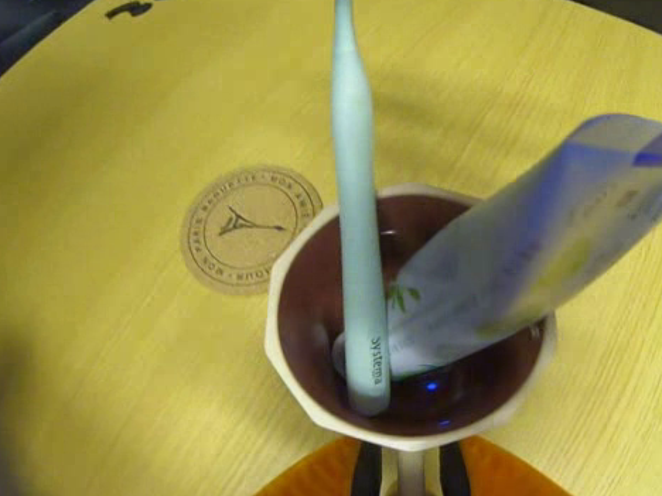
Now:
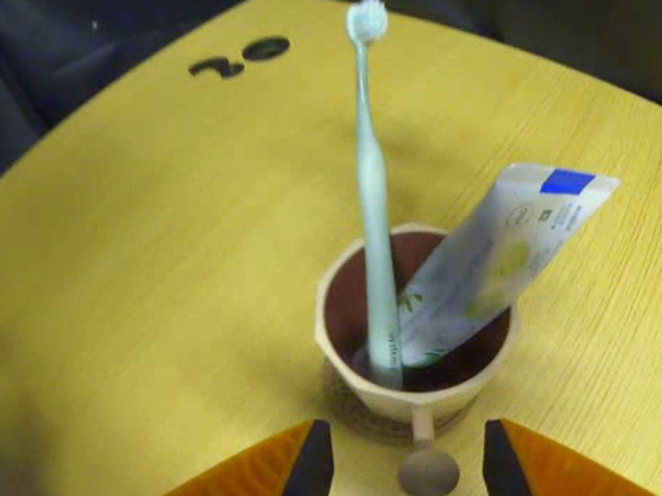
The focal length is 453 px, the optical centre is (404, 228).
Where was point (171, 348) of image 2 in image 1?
[63, 243]
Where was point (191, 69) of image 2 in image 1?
[108, 14]
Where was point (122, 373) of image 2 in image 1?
[25, 274]
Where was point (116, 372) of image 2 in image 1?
[21, 273]
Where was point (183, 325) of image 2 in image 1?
[74, 222]
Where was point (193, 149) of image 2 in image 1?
[101, 79]
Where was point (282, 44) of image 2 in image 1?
out of view
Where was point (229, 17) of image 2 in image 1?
out of view
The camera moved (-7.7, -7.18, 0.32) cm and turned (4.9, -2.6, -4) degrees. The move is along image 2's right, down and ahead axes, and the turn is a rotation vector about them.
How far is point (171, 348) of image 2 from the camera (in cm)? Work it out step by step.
In image 1: (63, 243)
Lens distortion: too large to triangulate
Depth by eye ≈ 26.3 cm
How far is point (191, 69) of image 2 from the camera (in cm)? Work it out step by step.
In image 1: (108, 14)
Lens distortion: too large to triangulate
Depth by eye ≈ 44.7 cm
